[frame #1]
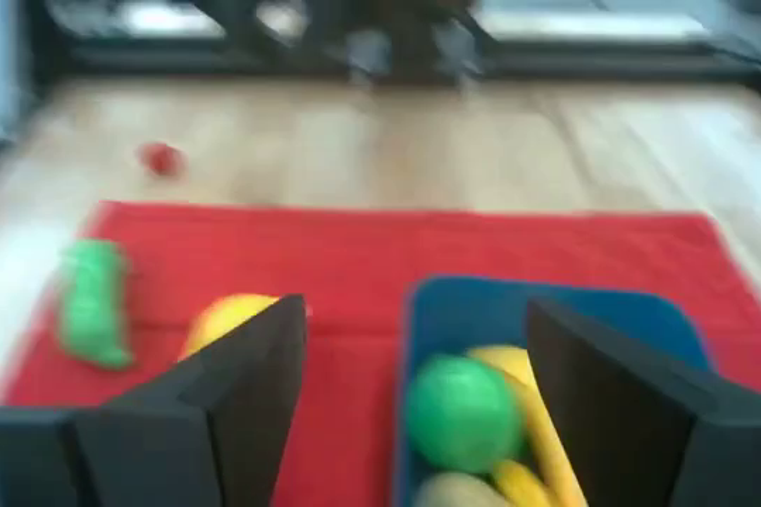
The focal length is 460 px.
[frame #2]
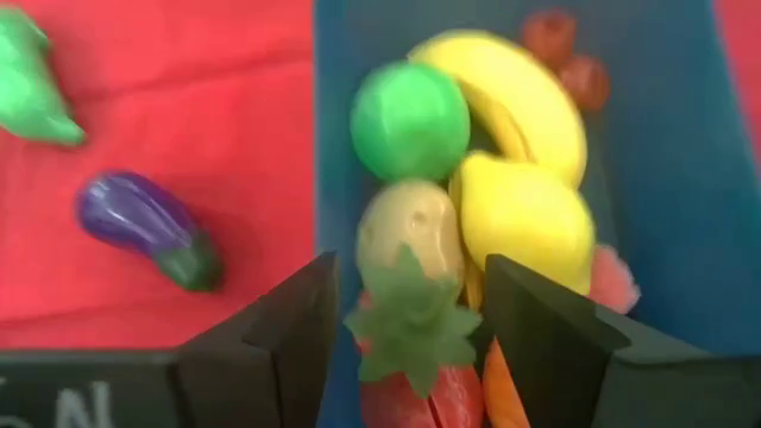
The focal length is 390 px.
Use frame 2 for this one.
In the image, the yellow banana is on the right.
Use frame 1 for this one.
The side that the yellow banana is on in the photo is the right.
